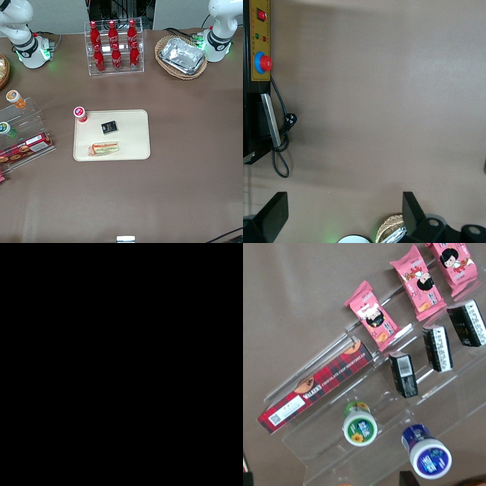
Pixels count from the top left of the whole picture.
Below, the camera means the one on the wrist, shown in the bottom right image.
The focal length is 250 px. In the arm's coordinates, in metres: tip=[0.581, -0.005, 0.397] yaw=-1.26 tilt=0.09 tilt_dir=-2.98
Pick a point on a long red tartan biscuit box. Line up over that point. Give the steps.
Long red tartan biscuit box: pixel (316, 390)
Spot straight below the gripper: (341, 383)
Gap right in the picture: about -0.046 m
Gap up in the picture: about -0.012 m
Picture right, in the arm's axes = (cos(yaw), sin(yaw)) = (cos(-1.26), sin(-1.26)) = (0.306, -0.952)
Picture up, in the arm's axes = (-sin(yaw), cos(yaw)) = (0.952, 0.306)
Move = gap right * picture right + gap up * picture up = -0.046 * (0.306, -0.952) + (-0.012) * (0.952, 0.306) = (-0.026, 0.040) m
New position = tip + move = (0.581, -0.005) + (-0.026, 0.040) = (0.555, 0.035) m
Length of the move = sqrt((-0.026)^2 + 0.040^2) = 0.048 m
Already lined up (within 0.02 m)? 0.048 >= 0.02, so no
